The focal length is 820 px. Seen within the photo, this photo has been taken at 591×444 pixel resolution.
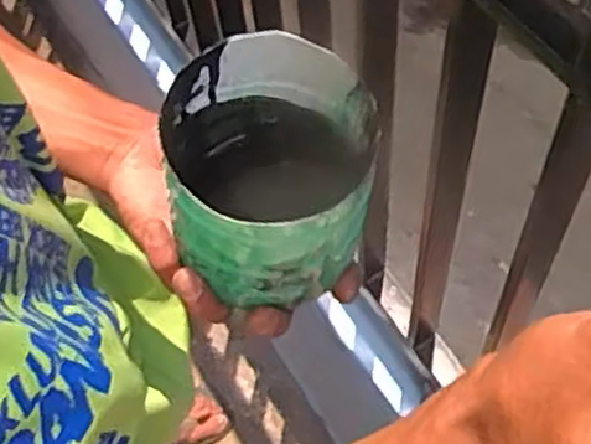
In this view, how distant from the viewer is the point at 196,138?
1.451 feet

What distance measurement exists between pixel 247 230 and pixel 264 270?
4.1 cm

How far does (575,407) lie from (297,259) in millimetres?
163

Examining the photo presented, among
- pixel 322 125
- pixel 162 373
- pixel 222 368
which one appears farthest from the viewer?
pixel 222 368

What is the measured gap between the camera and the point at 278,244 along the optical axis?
1.183ft

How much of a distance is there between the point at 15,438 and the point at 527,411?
0.605 ft

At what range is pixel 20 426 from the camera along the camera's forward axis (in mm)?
313

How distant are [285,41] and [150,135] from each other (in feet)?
0.440

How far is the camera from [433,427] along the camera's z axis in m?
0.291

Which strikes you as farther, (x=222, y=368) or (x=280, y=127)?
(x=222, y=368)

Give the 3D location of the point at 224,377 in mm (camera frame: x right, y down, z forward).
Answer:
(-130, 286, 1534)

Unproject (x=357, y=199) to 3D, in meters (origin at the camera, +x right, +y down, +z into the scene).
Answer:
(0.028, -0.010, 0.363)

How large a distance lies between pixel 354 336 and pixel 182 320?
39.2 centimetres

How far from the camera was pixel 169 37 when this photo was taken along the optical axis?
136.1 centimetres

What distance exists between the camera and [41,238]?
0.404 metres

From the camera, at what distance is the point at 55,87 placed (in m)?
0.491

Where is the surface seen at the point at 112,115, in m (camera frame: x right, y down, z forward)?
(-0.111, -0.064, 0.493)

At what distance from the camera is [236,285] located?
403mm

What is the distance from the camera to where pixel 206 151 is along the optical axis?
0.443 meters

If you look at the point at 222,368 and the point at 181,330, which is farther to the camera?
the point at 222,368

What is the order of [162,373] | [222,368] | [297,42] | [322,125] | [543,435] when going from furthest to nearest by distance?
[222,368]
[162,373]
[322,125]
[297,42]
[543,435]

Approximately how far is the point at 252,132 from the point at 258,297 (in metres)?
0.091
